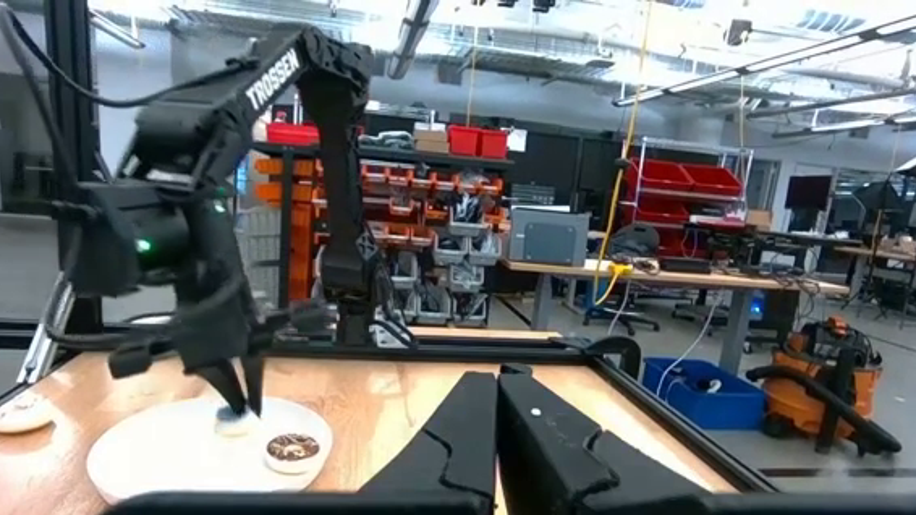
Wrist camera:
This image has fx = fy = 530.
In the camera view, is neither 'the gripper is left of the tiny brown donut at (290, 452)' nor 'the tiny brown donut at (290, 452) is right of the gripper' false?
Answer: no
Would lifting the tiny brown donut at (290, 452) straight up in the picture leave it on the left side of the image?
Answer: yes
